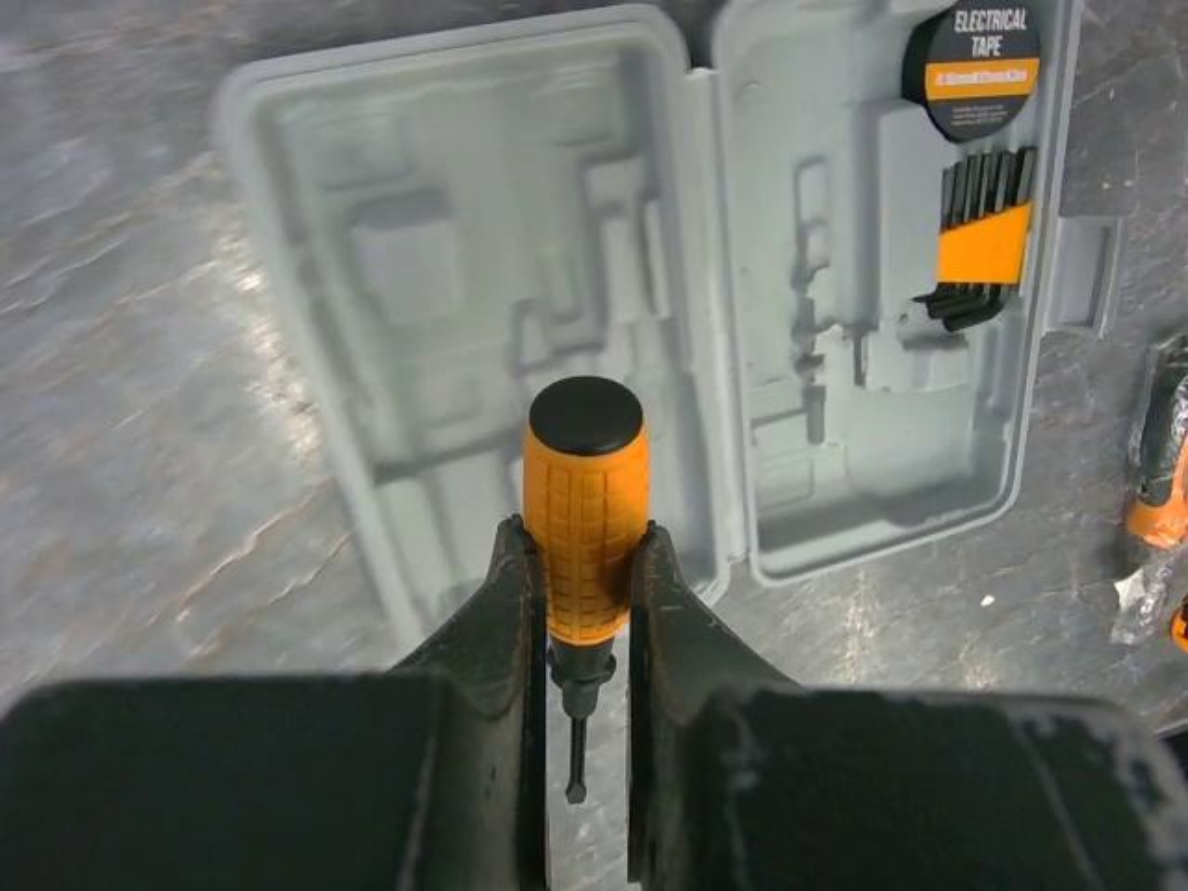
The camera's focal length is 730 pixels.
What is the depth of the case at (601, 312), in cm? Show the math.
Real span ≈ 27.5 cm
Edges: (299, 359), (1123, 232)
Span in pixels = √((1123 - 299)² + (359 - 232)²) = 834 px
Depth = focal length · real span / span in pixels = 730 · 27.5 / 834 = 24.1 cm
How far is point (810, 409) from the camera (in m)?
0.280
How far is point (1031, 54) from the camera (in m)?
0.227
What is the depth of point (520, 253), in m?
0.227
